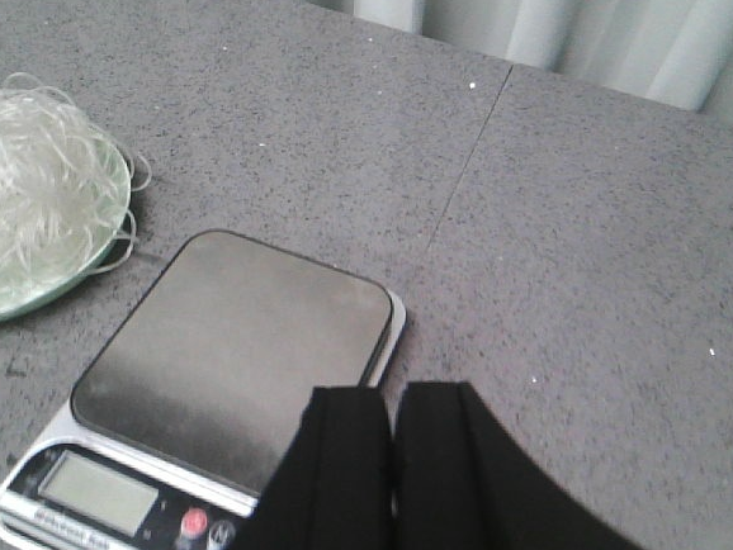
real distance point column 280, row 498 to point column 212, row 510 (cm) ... 25.0
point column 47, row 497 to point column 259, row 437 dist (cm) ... 10.2
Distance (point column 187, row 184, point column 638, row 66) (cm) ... 40.4
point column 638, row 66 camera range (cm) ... 55.5
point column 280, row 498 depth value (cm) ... 7.9
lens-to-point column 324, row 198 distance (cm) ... 46.6
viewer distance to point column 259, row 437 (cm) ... 31.6
